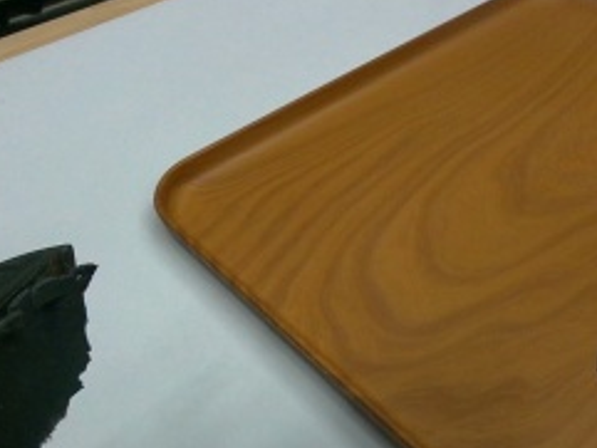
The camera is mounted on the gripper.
**Point (293, 48) is how far from the camera in cm? Roughly is fine. Leave out the unit.**
40

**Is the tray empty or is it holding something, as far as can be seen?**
Empty

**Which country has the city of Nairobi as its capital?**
Kenya

**So how far away from us is point (526, 226) in this picture in cm? Roughly is fine. Leave out the unit.**
25

**Find the distance between the tray at (511, 224) and the camera. (in cm) Roughly is fine. Leave out the unit.**
25

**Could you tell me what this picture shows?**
A brown wood-grain tray with a rounded corner rests on a pale surface, with a dark, ragged-edged object at the lower left.

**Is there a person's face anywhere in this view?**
No, there is no face in view.

**Tell me the distance from the viewpoint to point (90, 127). (in cm) Roughly is fine. Leave out the unit.**
34

